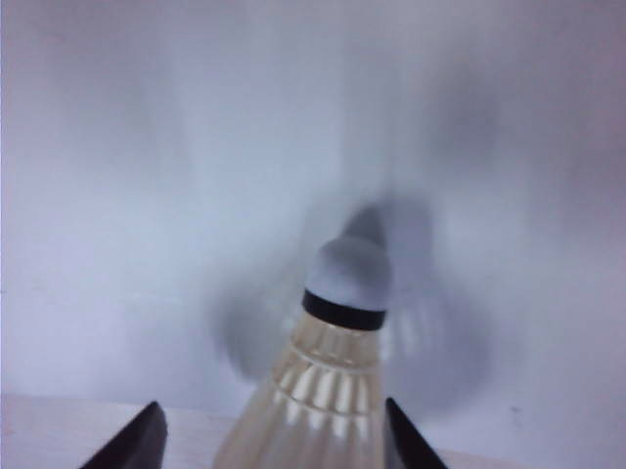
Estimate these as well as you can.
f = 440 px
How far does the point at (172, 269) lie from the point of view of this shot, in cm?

Roughly 17.0 cm from the viewpoint.

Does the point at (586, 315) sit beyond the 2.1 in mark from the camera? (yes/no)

yes

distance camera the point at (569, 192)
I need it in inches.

Roughly 4.8 in from the viewpoint.

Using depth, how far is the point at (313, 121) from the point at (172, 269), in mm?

Estimated: 80 mm.

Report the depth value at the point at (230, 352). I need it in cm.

It's roughly 17.7 cm from the lens.

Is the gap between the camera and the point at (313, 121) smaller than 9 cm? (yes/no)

no

